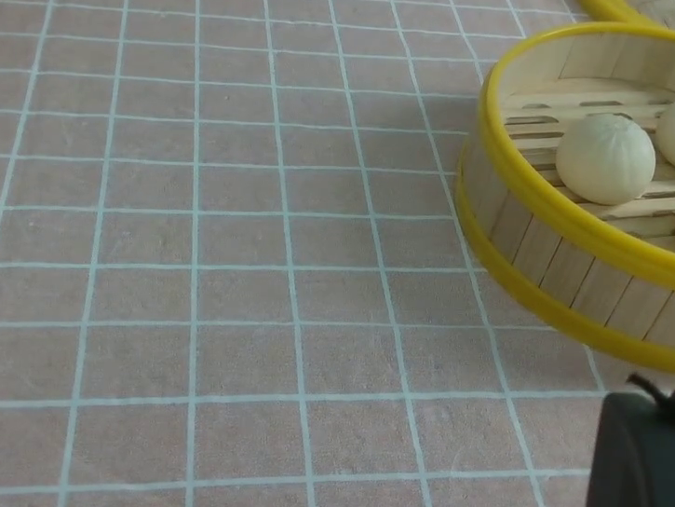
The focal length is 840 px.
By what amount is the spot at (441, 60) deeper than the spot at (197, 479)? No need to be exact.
237 millimeters more distance.
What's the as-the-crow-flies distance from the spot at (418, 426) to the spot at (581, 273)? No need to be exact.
About 105 millimeters.
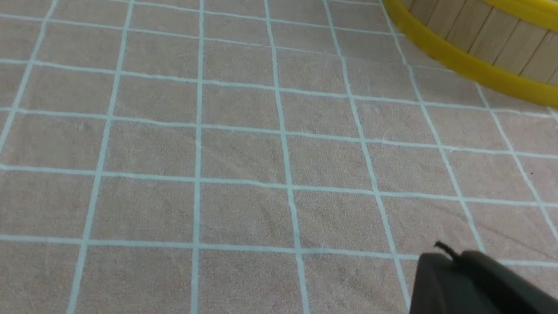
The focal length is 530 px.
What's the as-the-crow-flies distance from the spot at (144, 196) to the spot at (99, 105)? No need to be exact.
About 67 millimeters.
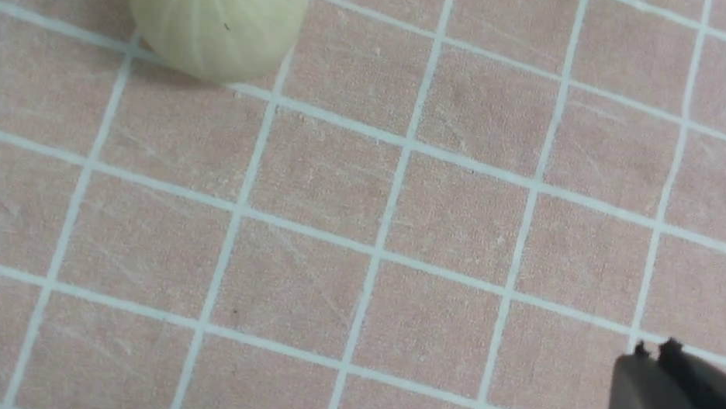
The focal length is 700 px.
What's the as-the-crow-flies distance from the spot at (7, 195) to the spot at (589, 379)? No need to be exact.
About 211 millimeters.
